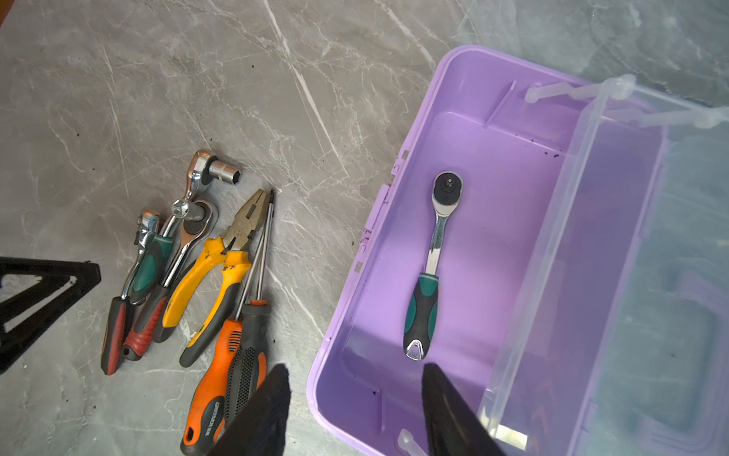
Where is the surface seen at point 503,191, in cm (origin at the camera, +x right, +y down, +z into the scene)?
(12.7, -3.2, 25.2)

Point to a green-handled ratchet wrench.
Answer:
(433, 257)

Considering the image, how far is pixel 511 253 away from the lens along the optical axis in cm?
24.4

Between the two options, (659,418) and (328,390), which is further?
(659,418)

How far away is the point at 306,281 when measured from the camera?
0.835ft

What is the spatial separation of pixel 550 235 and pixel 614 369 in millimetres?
163

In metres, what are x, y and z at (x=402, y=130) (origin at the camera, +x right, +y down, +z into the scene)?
(0.037, -0.091, 0.270)

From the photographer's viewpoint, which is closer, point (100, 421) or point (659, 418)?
point (659, 418)

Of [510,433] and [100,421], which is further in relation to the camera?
[100,421]

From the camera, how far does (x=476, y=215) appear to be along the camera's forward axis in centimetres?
25.1

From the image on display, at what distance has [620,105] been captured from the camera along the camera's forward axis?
0.172 metres

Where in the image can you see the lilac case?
(354,323)

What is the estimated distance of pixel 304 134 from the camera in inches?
10.90

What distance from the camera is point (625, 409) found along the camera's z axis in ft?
0.730

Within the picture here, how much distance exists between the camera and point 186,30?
0.307 metres

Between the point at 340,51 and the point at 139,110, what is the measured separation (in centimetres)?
23.6

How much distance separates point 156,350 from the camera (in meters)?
0.255

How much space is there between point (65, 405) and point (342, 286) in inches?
11.45

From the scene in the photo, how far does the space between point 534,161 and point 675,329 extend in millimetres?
166
